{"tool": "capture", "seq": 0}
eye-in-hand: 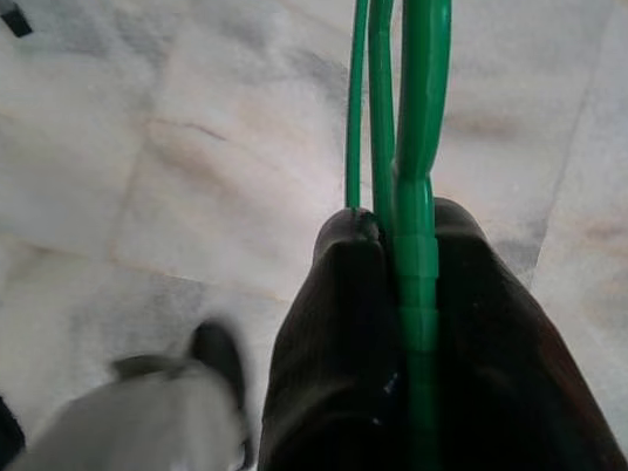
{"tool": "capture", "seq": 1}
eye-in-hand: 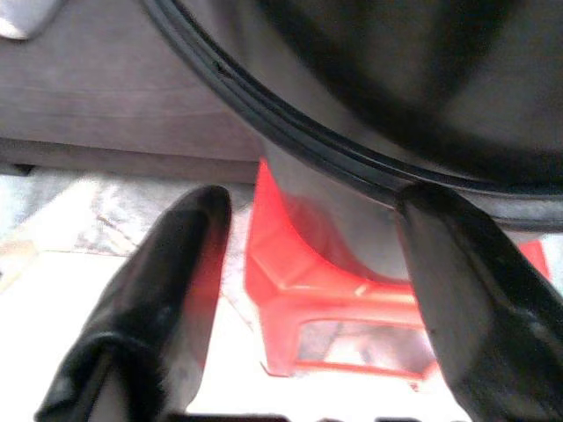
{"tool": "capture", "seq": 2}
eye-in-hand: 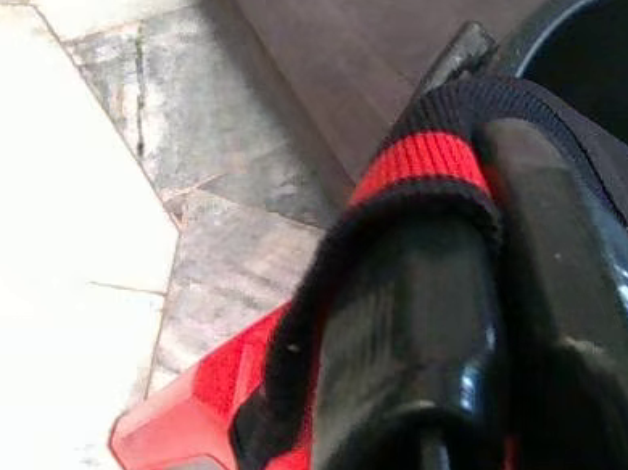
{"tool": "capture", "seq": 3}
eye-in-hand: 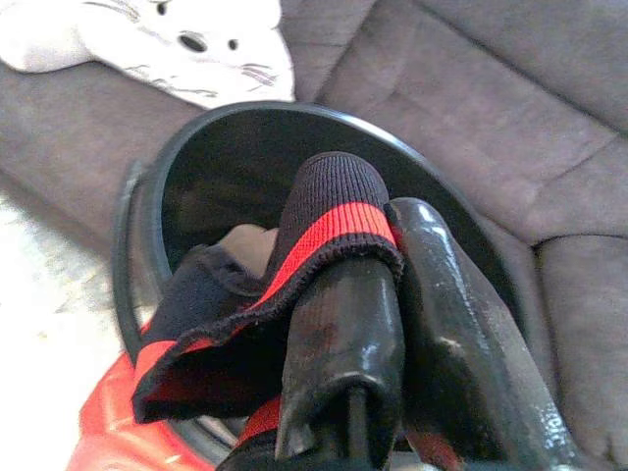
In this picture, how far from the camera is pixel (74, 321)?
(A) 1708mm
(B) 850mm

(B) 850mm

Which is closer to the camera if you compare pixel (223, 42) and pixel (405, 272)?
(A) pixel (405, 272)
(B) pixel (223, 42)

(A) pixel (405, 272)

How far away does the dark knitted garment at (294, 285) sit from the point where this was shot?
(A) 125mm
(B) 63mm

(B) 63mm

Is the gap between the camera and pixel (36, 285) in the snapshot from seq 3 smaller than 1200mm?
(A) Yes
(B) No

(A) Yes

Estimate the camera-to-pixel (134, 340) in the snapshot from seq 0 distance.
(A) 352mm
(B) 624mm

(B) 624mm

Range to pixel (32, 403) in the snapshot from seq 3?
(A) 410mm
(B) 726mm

(B) 726mm

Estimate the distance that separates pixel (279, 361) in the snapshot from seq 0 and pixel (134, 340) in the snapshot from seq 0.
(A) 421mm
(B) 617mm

(B) 617mm

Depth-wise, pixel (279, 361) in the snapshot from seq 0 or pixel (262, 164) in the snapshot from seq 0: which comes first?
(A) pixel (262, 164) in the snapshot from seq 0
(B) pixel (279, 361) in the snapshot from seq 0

(B) pixel (279, 361) in the snapshot from seq 0

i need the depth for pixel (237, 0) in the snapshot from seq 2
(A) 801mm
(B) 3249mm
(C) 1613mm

(A) 801mm

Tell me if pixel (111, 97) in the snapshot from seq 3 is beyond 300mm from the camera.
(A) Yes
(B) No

(A) Yes

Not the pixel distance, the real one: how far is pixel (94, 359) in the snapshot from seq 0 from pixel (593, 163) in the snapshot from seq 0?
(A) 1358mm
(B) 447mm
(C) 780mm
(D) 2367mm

(C) 780mm

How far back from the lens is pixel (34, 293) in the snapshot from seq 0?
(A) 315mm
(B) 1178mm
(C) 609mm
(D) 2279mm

(C) 609mm

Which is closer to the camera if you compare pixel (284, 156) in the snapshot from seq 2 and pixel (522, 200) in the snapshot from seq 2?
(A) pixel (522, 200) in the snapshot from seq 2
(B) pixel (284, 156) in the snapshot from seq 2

(A) pixel (522, 200) in the snapshot from seq 2

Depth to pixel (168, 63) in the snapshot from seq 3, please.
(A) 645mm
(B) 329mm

(A) 645mm

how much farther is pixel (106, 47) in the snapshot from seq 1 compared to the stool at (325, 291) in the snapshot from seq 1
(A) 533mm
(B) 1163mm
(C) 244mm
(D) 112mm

(C) 244mm

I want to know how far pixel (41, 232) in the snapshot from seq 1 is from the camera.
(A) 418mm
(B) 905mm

(B) 905mm

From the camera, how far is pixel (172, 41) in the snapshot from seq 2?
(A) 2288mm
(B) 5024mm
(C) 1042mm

(C) 1042mm

